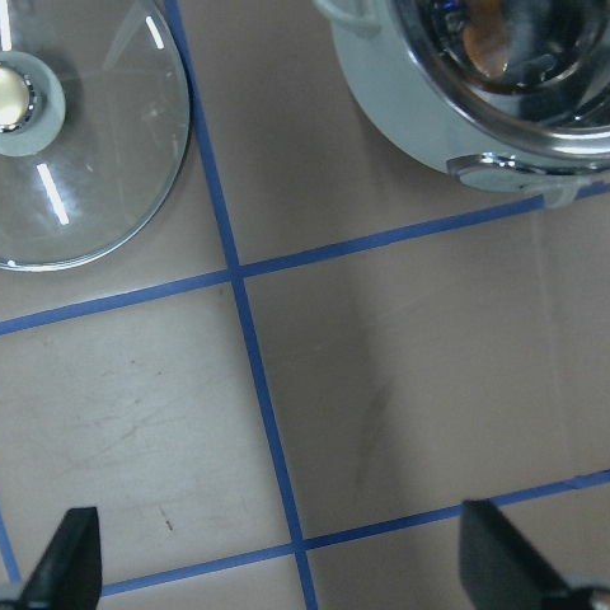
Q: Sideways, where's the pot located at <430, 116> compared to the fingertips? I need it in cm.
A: Right 10cm
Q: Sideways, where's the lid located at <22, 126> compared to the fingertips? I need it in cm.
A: Left 15cm
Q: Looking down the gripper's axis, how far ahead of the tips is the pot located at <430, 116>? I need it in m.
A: Roughly 0.19m
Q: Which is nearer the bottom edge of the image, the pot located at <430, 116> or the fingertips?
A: The fingertips
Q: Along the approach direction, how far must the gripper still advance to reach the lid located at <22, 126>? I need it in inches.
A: Roughly 9in
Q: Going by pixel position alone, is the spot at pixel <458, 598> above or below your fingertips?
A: Below
